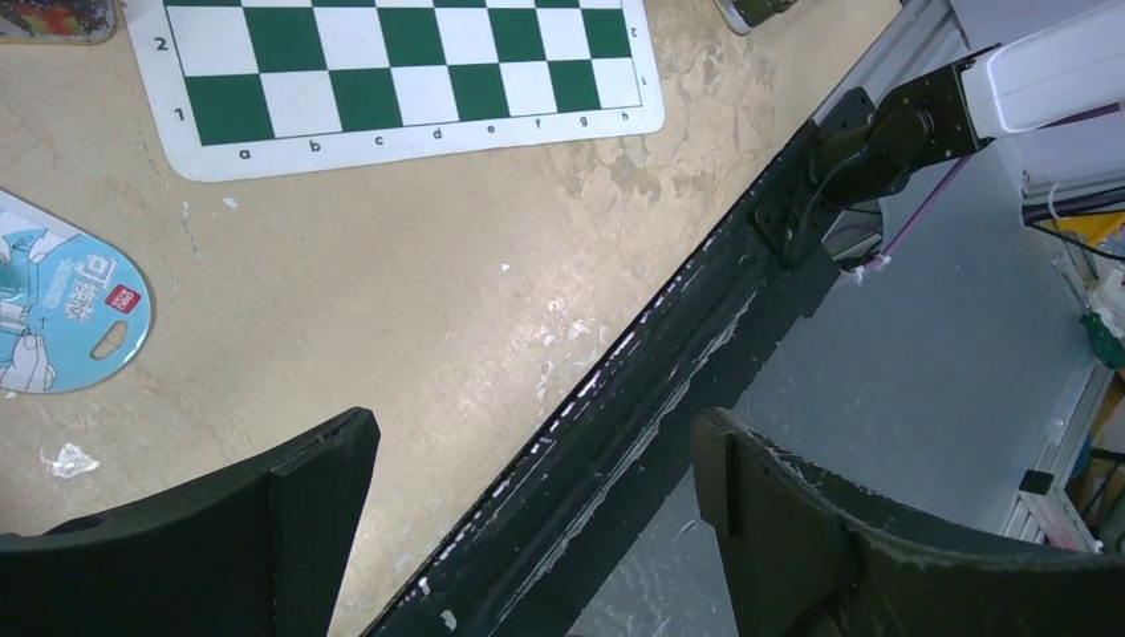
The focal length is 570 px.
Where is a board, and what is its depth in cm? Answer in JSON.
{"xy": [299, 85], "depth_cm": 33.0}
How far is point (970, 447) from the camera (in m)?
0.624
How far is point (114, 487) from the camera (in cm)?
28.9
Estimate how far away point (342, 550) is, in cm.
12.4
